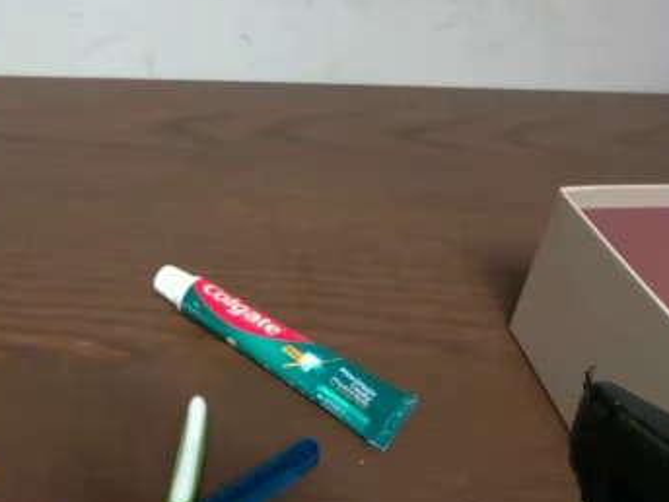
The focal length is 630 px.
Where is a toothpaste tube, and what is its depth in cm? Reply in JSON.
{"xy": [335, 382], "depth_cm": 29.1}
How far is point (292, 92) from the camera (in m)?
0.59
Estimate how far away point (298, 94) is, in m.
0.59
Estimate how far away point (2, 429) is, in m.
0.28
